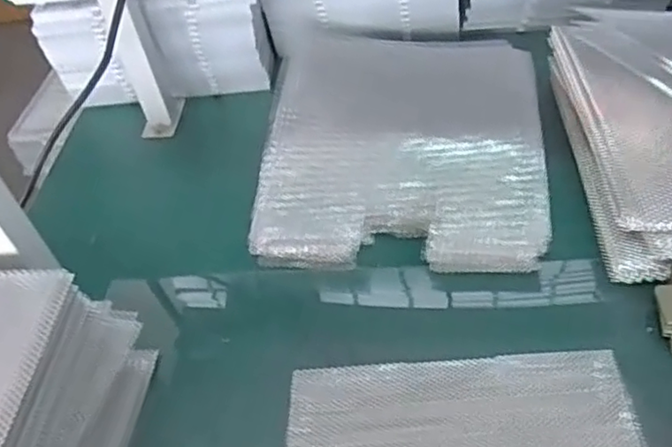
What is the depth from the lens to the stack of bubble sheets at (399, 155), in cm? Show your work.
Edges: (262, 153), (545, 153)
Real size across the view ≈ 30.5 cm
Size in the image = 545 - 262 = 283 px
Focal length ≈ 660 px
Distance from the camera = focal length * real size / size in the image = 660 * 30.5 / 283 = 71.1 cm
